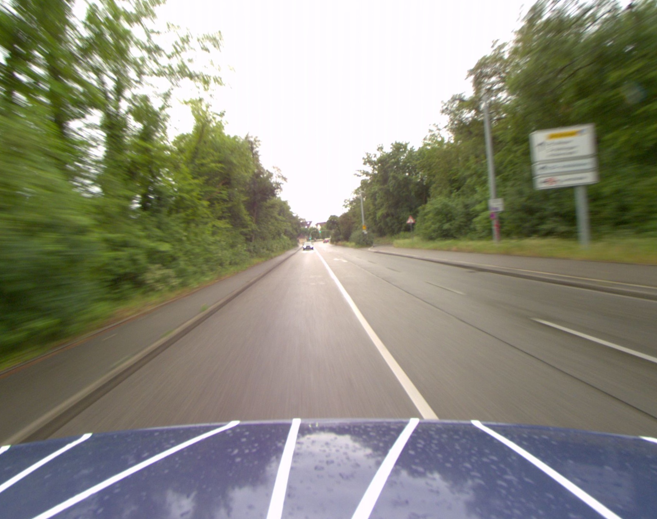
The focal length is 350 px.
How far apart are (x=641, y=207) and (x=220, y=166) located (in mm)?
19040

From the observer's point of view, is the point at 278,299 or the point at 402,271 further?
the point at 402,271

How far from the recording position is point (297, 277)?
52.9 feet

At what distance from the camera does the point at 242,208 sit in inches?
1115

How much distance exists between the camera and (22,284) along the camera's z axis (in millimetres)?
3828

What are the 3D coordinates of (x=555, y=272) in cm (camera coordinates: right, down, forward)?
(718, 39, 1194)

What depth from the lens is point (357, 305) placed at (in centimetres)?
890

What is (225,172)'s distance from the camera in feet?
71.3

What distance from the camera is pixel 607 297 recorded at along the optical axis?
8613 mm

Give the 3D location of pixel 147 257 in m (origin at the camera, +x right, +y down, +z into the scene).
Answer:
(-5.37, -0.08, 9.82)

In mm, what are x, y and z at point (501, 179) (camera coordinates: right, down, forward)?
(11611, -5476, 24794)

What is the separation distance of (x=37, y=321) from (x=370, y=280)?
10736mm

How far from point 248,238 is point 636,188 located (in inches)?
1072

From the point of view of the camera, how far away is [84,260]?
17.3 feet

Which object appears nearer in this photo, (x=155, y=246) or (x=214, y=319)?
(x=214, y=319)

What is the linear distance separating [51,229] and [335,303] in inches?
253

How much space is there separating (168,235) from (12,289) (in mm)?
7956

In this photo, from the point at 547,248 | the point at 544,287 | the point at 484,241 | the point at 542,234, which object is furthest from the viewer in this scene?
the point at 484,241

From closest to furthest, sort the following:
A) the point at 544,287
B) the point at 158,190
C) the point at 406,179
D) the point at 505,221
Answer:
the point at 544,287, the point at 158,190, the point at 505,221, the point at 406,179

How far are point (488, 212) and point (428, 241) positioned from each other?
9817 millimetres

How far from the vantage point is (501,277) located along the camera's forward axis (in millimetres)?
12890

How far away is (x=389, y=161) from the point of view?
58779mm

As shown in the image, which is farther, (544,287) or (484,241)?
(484,241)
